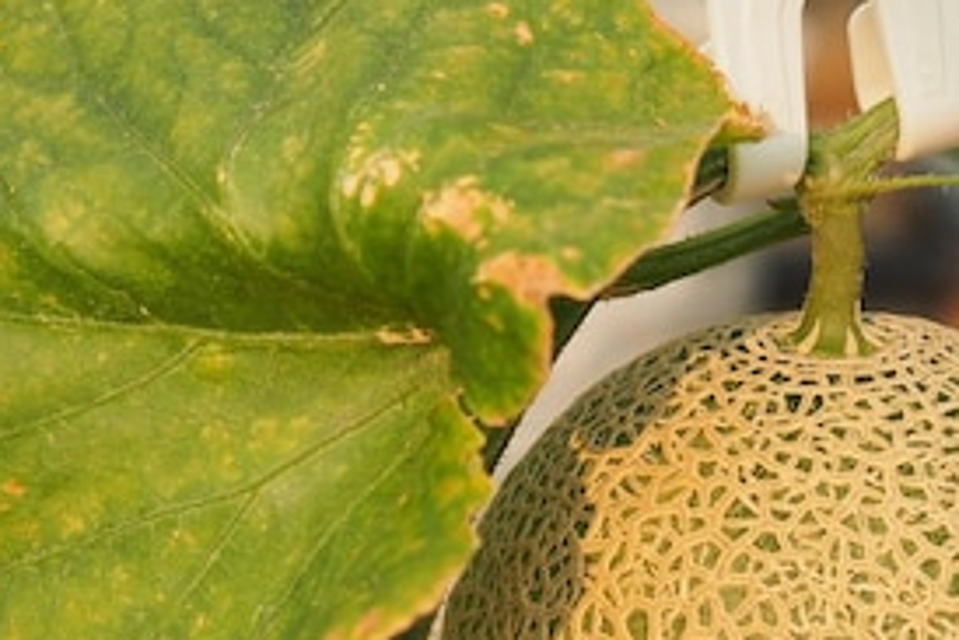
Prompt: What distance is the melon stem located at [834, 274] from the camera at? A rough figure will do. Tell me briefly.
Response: Close to 79cm.

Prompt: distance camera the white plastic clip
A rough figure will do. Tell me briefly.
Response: Roughly 78cm.

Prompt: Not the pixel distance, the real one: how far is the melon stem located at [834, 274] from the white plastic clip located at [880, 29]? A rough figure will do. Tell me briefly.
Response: Estimated: 4cm.

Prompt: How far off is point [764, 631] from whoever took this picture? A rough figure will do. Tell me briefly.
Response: Its depth is about 76cm.

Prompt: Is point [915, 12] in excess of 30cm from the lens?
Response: yep

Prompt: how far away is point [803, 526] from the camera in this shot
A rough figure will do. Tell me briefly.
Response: That's 77cm.

